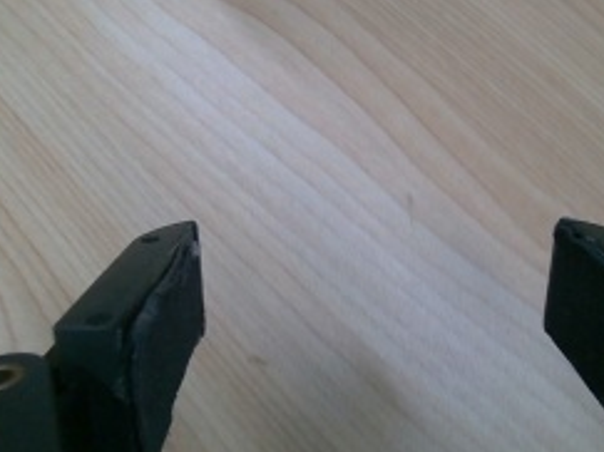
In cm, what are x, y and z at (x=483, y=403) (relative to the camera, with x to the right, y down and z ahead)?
(4.7, 4.6, 13.8)

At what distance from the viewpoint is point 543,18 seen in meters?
0.194

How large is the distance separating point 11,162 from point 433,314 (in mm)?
117

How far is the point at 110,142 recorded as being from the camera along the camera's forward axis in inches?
5.84

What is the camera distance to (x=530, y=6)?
7.70 inches

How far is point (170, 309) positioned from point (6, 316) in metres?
0.069

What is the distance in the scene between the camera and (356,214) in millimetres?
152

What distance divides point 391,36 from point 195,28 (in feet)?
0.210

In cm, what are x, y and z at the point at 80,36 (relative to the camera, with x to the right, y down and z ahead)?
(-6.4, -5.6, 15.9)

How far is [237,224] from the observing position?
145mm

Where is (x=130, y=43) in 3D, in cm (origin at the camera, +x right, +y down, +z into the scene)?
(-5.0, -5.4, 16.1)

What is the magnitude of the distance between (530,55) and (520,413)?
12.2cm

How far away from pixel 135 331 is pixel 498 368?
107mm

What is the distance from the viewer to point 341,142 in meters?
0.160

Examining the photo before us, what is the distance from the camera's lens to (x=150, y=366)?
7.2cm

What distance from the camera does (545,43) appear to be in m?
0.190

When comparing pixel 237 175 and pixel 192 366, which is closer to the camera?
pixel 192 366

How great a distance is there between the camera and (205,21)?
0.554 ft

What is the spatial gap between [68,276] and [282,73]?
0.276 feet

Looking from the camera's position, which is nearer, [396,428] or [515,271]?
[396,428]
